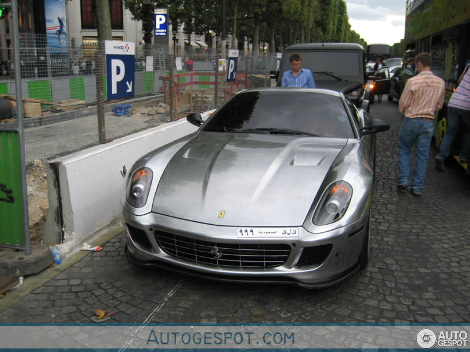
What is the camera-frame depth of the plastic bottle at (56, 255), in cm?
395.5
